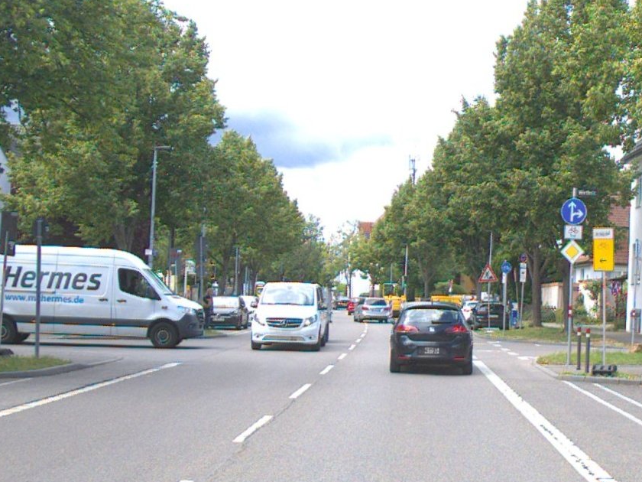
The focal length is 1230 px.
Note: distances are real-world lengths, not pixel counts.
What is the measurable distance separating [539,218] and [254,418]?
114ft

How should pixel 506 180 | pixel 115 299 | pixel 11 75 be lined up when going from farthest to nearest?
1. pixel 506 180
2. pixel 115 299
3. pixel 11 75

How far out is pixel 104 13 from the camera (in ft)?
77.9

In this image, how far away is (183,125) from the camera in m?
42.4

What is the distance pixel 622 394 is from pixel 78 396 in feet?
28.4

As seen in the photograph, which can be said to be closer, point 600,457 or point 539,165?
point 600,457

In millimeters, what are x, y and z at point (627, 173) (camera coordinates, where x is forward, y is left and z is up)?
(46259, -11686, 2472)

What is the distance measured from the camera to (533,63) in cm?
4911

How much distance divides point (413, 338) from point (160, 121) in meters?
21.5

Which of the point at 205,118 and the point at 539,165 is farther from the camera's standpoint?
the point at 539,165

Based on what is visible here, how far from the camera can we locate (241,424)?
48.7 feet

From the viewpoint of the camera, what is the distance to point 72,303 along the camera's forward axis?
114ft

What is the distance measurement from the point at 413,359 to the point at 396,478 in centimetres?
1402

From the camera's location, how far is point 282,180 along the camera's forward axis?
7371 centimetres

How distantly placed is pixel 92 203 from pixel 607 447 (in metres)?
30.8

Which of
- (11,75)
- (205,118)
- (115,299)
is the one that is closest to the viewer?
(11,75)

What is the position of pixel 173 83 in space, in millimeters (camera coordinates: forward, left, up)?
(43861, 5074, 5157)

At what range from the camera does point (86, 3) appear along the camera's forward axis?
23174 millimetres

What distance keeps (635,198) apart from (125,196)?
19.1 metres

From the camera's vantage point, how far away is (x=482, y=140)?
4957cm

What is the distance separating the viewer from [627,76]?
2261cm

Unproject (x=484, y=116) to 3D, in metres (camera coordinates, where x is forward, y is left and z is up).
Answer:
(49.85, -6.60, 4.82)

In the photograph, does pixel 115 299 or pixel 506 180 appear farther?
pixel 506 180
